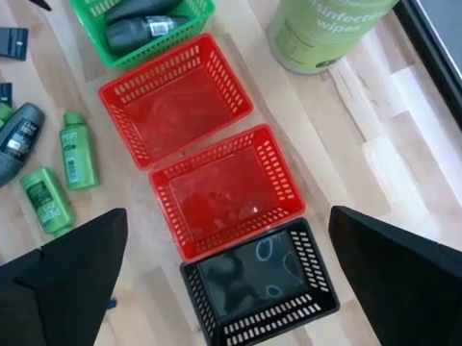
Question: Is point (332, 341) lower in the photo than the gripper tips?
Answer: yes

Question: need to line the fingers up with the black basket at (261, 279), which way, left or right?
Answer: right

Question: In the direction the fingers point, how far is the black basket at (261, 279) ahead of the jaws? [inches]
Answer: 9.1 in

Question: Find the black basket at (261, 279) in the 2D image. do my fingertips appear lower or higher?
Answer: higher

